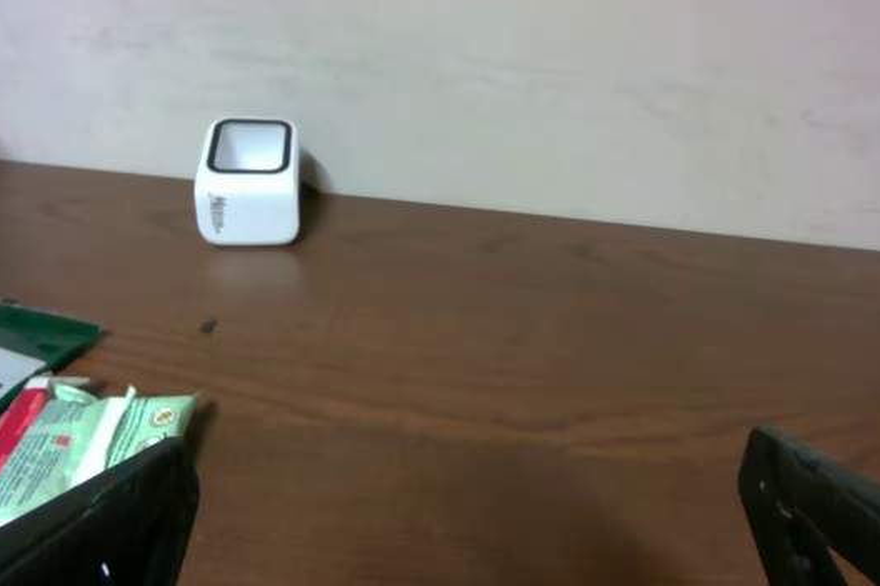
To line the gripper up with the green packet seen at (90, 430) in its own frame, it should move 19 cm to the left and 11 cm down.
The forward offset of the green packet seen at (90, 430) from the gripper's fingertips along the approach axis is 14 cm.
